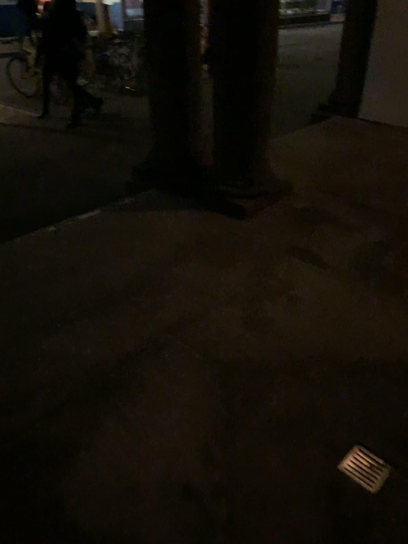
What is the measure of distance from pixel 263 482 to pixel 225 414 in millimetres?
302

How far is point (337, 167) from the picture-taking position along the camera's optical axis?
400 cm

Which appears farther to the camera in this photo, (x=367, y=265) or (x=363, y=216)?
(x=363, y=216)

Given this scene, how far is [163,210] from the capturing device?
3340mm

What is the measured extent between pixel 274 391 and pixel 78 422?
78 centimetres

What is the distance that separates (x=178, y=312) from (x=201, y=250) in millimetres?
629

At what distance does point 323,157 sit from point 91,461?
139 inches

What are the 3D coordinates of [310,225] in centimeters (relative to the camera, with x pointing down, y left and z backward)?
(-28, -73, -307)

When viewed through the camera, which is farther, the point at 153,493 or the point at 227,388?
the point at 227,388

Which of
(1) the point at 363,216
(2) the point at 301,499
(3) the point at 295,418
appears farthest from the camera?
(1) the point at 363,216

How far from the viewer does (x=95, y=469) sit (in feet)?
5.04

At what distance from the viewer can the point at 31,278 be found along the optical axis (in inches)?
101

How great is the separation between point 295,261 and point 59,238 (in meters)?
1.53

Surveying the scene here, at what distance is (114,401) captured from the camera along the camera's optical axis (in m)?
1.79

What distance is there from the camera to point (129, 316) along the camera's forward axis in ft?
7.36

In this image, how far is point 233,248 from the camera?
9.22ft

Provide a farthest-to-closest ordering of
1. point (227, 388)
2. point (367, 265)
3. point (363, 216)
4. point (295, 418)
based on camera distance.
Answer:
point (363, 216) > point (367, 265) > point (227, 388) > point (295, 418)

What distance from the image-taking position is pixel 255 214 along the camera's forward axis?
3205mm

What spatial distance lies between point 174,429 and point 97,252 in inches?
55.9

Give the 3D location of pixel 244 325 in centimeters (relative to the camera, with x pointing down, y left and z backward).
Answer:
(29, -20, -218)

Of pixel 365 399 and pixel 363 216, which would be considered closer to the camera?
pixel 365 399

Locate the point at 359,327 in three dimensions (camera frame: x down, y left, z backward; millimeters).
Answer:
(294, -750, -2160)

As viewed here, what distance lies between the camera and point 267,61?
2824 millimetres
